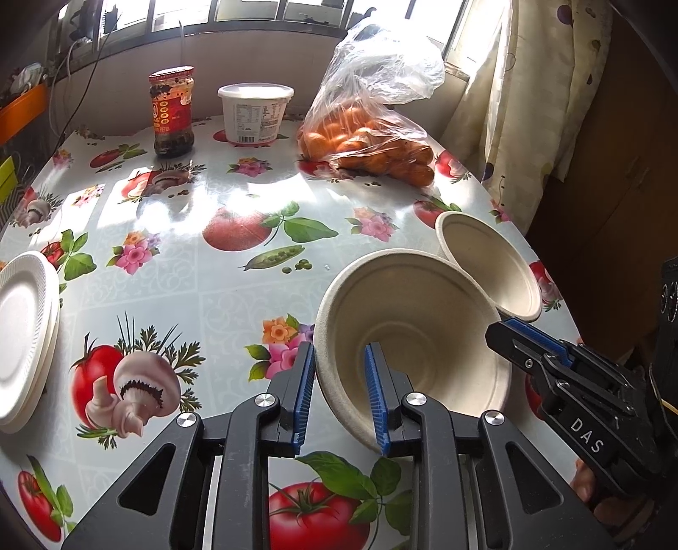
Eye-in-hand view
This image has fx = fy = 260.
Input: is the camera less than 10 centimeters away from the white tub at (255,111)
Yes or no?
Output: no
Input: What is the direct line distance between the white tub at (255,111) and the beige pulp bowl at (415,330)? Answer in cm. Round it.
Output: around 35 centimeters
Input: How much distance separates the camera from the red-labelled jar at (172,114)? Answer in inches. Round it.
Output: around 10 inches
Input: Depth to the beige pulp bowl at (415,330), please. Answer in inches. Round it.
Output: around 7 inches
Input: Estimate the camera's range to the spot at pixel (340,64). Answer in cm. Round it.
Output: around 26 centimeters
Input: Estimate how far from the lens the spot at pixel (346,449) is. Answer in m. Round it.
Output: around 0.14 meters
